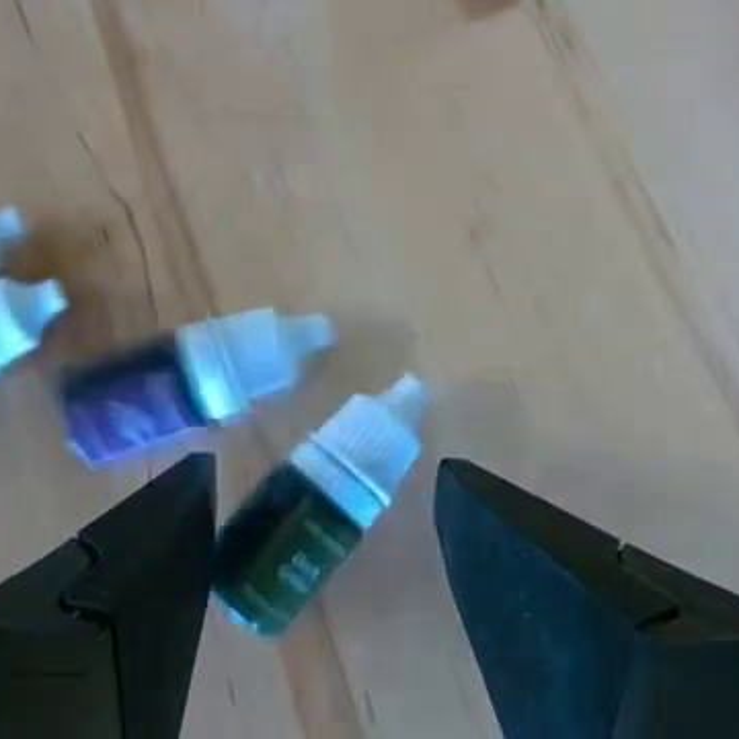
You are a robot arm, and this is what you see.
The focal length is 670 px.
<question>Would the gripper have to move left or right to meet the white cap at (247,347)?</question>
<answer>Left.</answer>
<question>please estimate depth for the small dropper bottle at (310,510)
A rough figure will do.</question>
<answer>10 cm.</answer>
